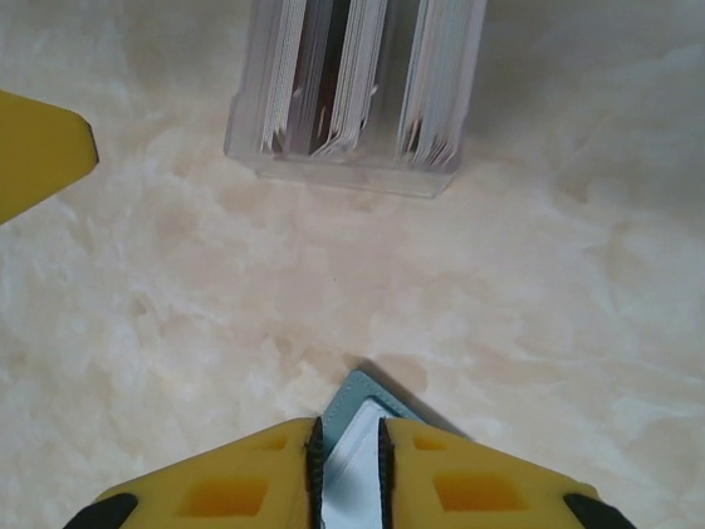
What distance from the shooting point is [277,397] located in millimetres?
239

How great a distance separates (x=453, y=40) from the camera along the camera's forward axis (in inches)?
4.98

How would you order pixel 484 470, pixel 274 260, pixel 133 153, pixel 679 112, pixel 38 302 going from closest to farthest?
pixel 484 470, pixel 679 112, pixel 274 260, pixel 133 153, pixel 38 302

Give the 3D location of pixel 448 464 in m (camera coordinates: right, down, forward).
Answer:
(0.014, 0.029, 0.072)

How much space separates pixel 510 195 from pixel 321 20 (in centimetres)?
9.7

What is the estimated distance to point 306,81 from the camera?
0.580ft

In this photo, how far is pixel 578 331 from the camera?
7.27 inches

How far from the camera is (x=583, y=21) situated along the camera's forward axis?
0.183 meters

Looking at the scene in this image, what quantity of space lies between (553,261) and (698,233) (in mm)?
48

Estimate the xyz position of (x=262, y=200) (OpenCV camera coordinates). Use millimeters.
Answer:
(-45, -32, 243)

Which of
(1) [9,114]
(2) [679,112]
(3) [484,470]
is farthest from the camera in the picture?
(2) [679,112]

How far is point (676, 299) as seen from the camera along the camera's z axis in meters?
0.172

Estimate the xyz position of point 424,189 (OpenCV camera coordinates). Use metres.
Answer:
(0.030, -0.032, 0.209)

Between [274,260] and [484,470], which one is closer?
[484,470]

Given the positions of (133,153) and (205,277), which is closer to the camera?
(205,277)

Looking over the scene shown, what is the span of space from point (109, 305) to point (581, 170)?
25.6cm

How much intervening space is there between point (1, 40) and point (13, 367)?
0.732 feet

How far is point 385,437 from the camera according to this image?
82 millimetres

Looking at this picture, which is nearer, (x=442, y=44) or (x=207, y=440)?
(x=442, y=44)

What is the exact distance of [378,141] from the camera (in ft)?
0.712

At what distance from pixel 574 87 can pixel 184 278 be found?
8.06 inches

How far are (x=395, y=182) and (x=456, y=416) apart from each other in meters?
0.101

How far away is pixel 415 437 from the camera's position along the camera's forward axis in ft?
0.265
